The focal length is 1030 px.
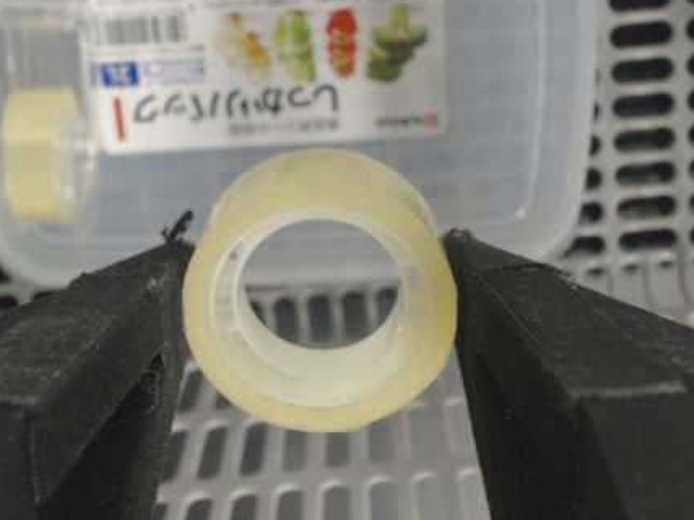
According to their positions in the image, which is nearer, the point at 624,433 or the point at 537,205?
the point at 624,433

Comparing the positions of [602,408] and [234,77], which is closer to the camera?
[602,408]

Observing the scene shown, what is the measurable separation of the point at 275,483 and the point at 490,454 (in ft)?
0.767

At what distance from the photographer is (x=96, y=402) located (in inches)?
4.59

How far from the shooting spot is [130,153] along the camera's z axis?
1.129 feet

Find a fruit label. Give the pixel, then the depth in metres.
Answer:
(270, 56), 0.333 metres

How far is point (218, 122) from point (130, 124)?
2.9 cm

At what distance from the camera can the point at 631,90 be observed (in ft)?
1.354

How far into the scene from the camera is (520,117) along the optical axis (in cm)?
33.9

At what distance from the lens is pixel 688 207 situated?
0.431 m

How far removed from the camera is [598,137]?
420 millimetres

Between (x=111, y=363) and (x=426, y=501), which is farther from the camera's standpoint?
(x=426, y=501)

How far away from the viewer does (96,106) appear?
338 mm

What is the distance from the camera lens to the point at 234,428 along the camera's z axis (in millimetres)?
390

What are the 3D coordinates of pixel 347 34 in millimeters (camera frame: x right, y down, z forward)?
(0, -72, 331)

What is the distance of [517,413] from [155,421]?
2.18 inches

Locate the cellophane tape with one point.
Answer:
(319, 389)

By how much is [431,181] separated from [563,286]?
21.9 centimetres

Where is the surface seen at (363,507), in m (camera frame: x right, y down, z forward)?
(0.006, 0.084, 0.355)
